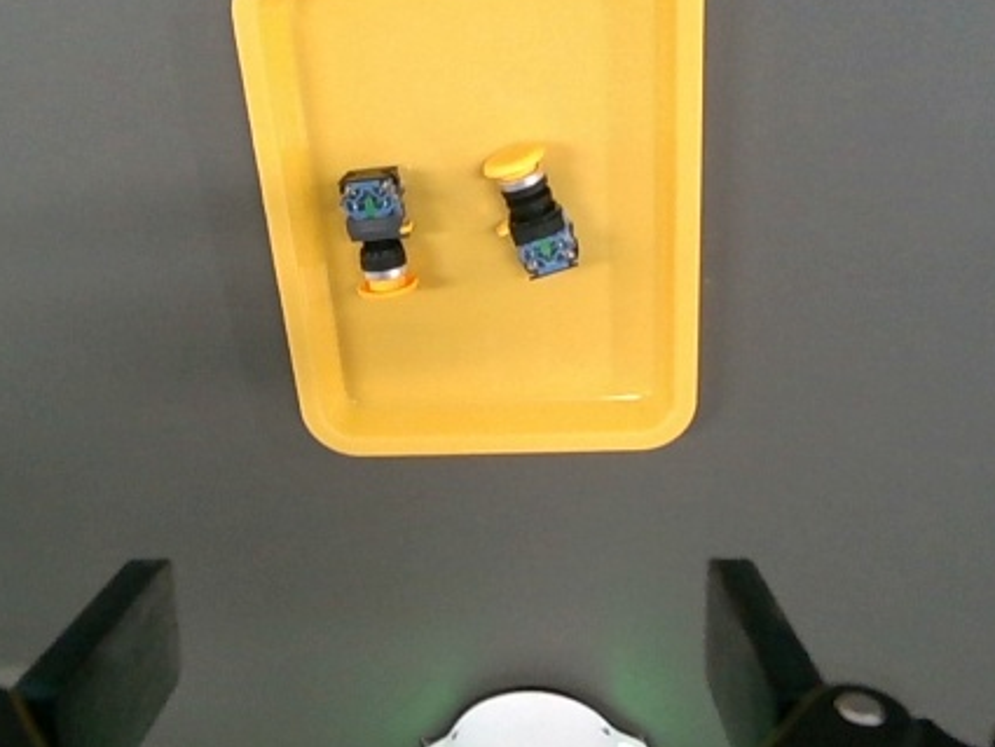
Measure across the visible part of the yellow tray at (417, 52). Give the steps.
Physical span ~ 26.3 cm
Edges: (265, 201), (698, 184)
Span in pixels = sqrt((698 - 265)**2 + (201 - 184)**2) = 433 px
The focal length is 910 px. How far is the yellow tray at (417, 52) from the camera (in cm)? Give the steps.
Depth = focal length * physical span / span in pixels = 910 * 26.3 / 433 = 55.3 cm
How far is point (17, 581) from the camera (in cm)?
73.8
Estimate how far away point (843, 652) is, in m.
0.701
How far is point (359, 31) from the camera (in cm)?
54.4
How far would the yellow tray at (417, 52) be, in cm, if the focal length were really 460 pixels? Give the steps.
Depth = focal length * physical span / span in pixels = 460 * 26.3 / 433 = 27.9 cm
